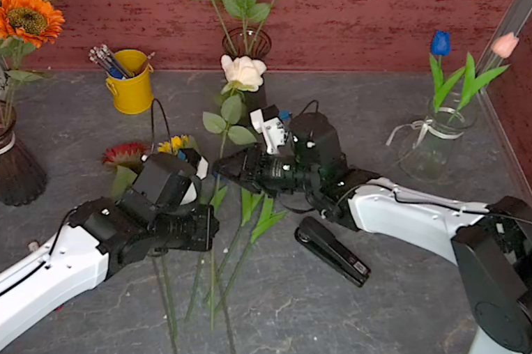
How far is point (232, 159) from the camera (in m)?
0.838
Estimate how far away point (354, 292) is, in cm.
90.3
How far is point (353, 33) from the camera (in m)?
1.182
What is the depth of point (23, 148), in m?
0.940
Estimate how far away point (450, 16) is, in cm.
114.7
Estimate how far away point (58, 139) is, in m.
1.111
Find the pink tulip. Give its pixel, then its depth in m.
(475, 79), 0.919 m
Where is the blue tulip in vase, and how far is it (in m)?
(441, 40), 0.890 m
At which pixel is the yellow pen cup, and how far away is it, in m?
(134, 95), 1.108 m
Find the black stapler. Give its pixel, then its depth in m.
(310, 233), 0.919 m
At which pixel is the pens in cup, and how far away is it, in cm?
(101, 54), 102.4 cm
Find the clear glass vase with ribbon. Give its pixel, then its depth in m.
(436, 138), 0.958 m
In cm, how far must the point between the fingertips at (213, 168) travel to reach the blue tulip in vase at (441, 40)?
46.0
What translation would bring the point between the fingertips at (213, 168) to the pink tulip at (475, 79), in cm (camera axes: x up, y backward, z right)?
15.7, -5.6, 47.8
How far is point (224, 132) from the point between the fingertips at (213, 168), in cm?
6.9
